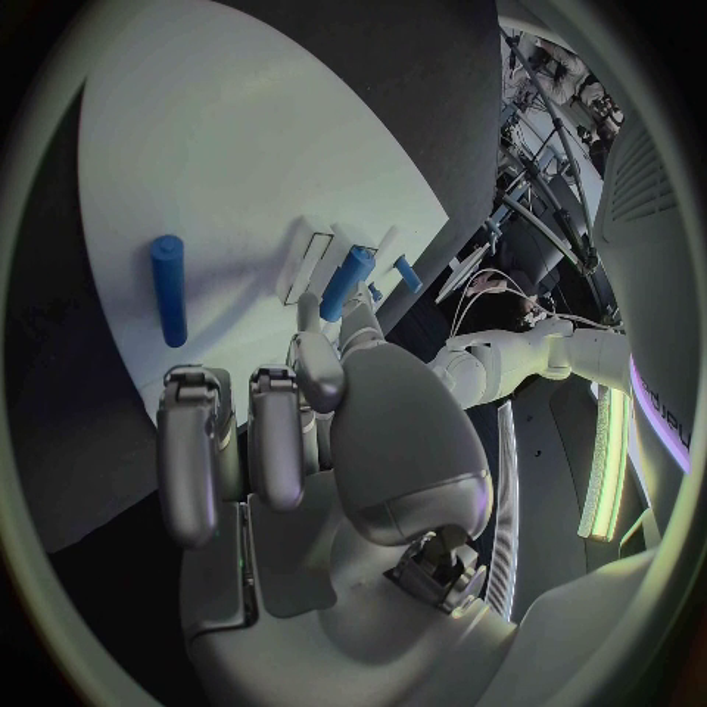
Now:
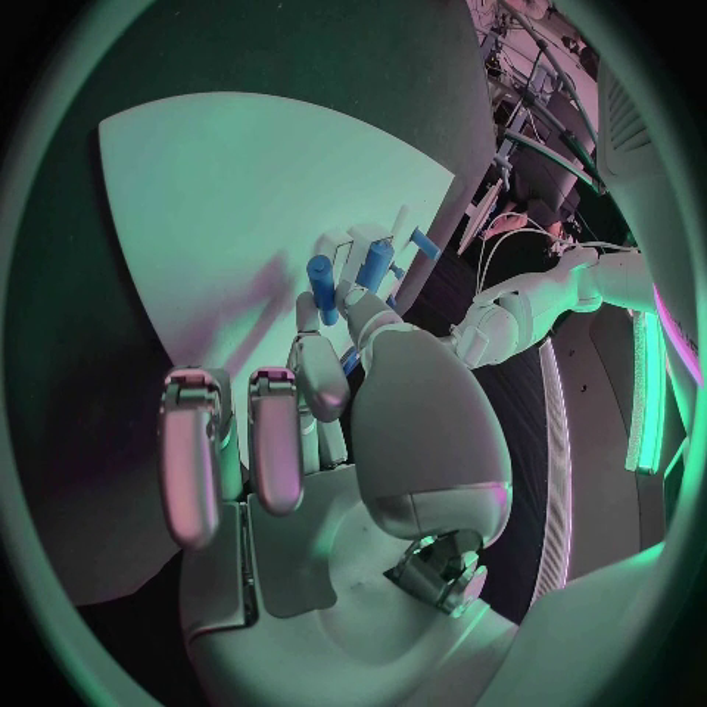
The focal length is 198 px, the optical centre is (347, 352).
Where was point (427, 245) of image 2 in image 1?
[411, 277]
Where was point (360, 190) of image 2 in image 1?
[352, 186]
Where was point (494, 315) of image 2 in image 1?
[464, 361]
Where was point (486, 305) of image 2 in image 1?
[458, 350]
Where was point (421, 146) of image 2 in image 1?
[424, 171]
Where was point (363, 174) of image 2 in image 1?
[359, 170]
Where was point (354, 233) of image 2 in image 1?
[337, 229]
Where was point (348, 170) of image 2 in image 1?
[344, 157]
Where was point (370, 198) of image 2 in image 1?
[361, 200]
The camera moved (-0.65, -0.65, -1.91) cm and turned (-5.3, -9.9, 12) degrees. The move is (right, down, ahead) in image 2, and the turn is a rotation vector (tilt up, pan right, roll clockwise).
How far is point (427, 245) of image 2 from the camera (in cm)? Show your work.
Match in image 1: (411, 277)
Lens distortion: too large to triangulate
Depth ≈ 23.5 cm
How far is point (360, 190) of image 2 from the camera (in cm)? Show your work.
Match in image 1: (352, 186)
Lens distortion: too large to triangulate
Depth ≈ 12.5 cm
